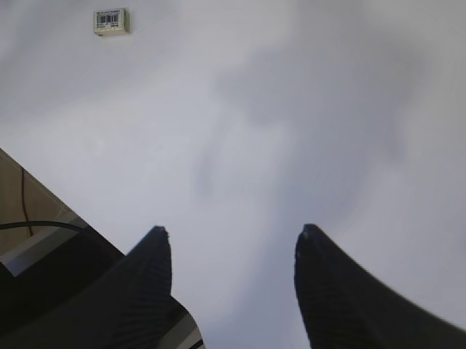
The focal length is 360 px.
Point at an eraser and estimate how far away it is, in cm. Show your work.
Pixel: (111, 21)
Opposite edges: (93, 24), (131, 19)
Apparent size = sqrt((131 - 93)^2 + (24 - 19)^2) = 38 px
Actual size: about 3.6 cm
Distance = focal length * actual size / apparent size = 360 * 3.6 / 38 = 34.1 cm
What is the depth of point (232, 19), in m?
0.34
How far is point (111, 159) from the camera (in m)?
0.36
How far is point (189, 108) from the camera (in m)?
0.34
